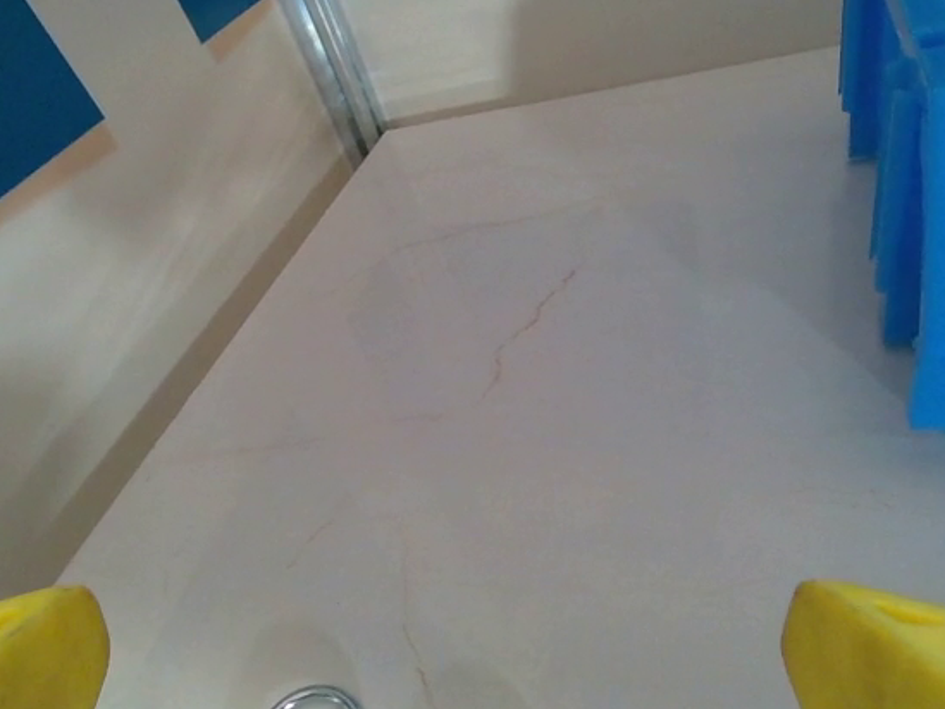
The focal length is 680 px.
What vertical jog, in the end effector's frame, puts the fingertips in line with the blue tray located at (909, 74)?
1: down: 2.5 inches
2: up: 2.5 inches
2: up: 2.5 inches
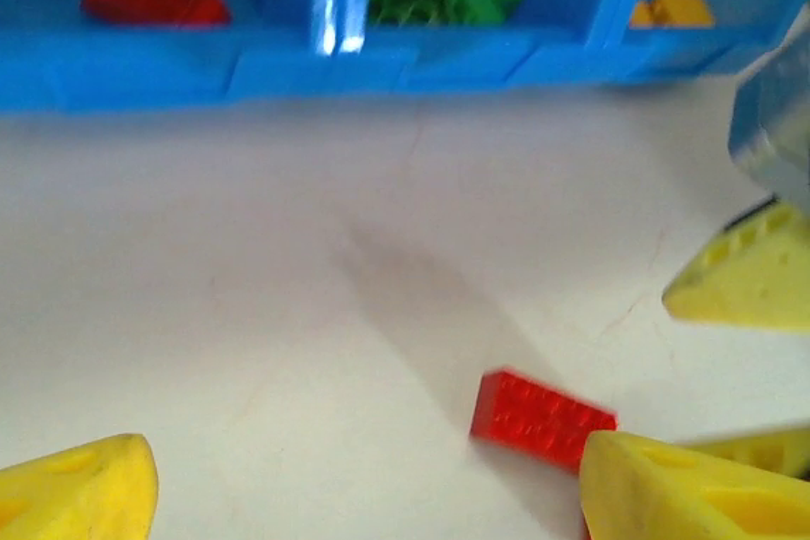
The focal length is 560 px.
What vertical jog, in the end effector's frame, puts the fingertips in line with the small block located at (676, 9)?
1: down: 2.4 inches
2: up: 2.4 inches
2: up: 2.4 inches
